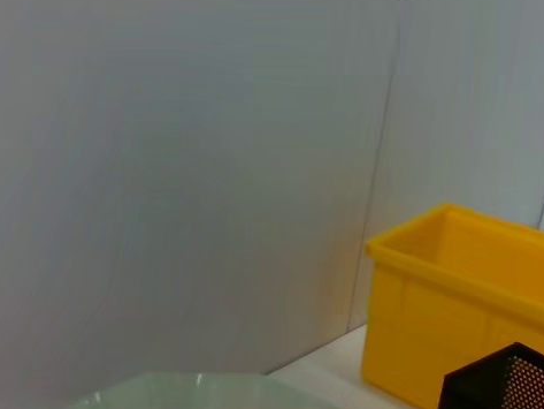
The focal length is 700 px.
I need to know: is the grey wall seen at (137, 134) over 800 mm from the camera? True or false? false
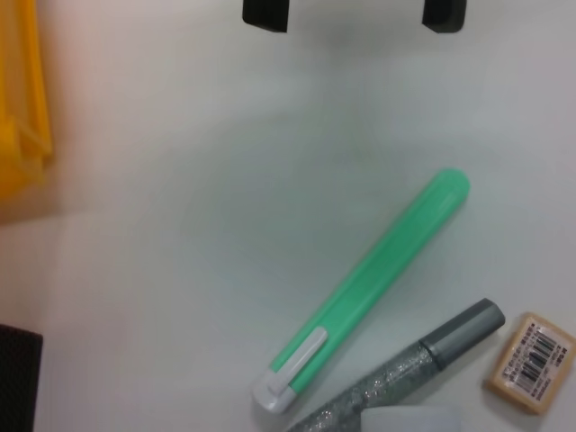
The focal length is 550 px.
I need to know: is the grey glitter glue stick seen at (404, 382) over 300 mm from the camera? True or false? false
